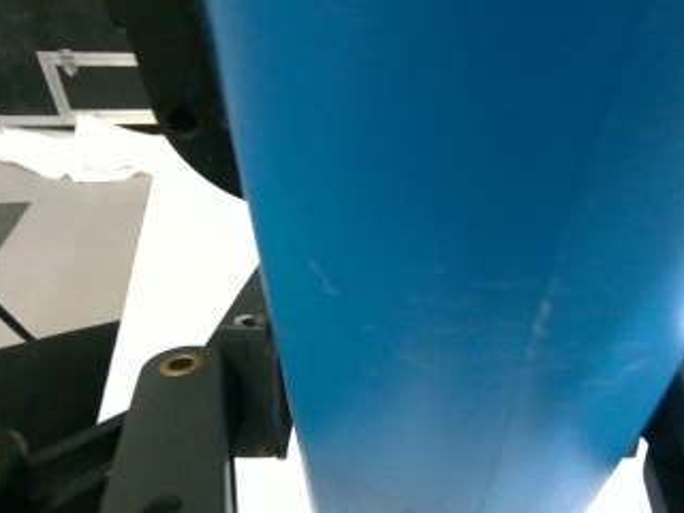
(1) The spot at pixel (458, 454) and the spot at pixel (578, 482): distance in millimeters? Answer in JSON.
Solution: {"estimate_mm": 22}
(2) What's the as-the-crow-flies distance from the spot at pixel (674, 330) to the spot at pixel (37, 334) in millimeters? Answer in JSON.
Solution: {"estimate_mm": 1339}
(3) How far away from the viewer does the spot at pixel (458, 454) sit in millimeters? Answer in JSON.
Solution: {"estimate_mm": 61}
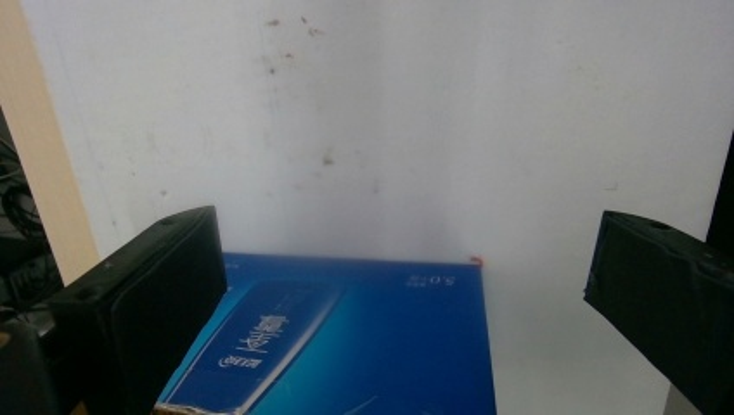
(4) The spot at pixel (508, 322) and the spot at pixel (317, 232): distance in millimeters? Answer in JSON.
Solution: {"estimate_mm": 167}
(5) What's the as-the-crow-flies distance from the spot at pixel (523, 234) to the spot at pixel (139, 348) in millimeters? Answer in JSON.
Solution: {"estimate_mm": 257}
(6) How far away from the viewer does the spot at pixel (71, 203) sit in millimeters? Answer in JSON.
Solution: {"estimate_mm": 365}
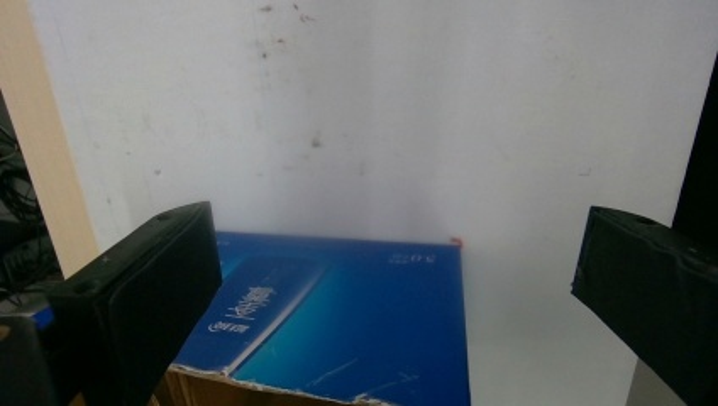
(7) The spot at pixel (132, 22) and the spot at pixel (336, 122): distance in millimeters? Answer in JSON.
Solution: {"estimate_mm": 181}
(8) What's the as-the-crow-flies distance from the spot at pixel (141, 141) to the spot at pixel (258, 274) in millimeters? Answer in JSON.
Solution: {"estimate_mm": 176}
(9) How far away from the viewer does the spot at pixel (288, 85) sit in millimeters? Answer in JSON.
Solution: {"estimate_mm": 279}
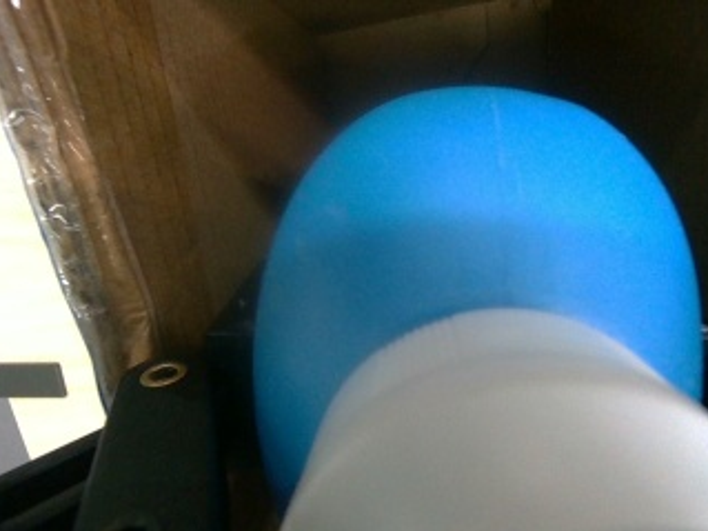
(10) The spot at pixel (240, 369) and the spot at pixel (391, 58): distance in millimeters? Answer in JSON.
Solution: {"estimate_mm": 146}
(11) What's the as-the-crow-flies distance from the spot at pixel (34, 381) to the spot at pixel (549, 252) in millimeters? Answer in JSON.
Solution: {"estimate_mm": 308}
(12) How far away from the viewer does the spot at pixel (120, 501) sit in millimeters? Answer in JSON.
Solution: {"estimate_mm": 62}
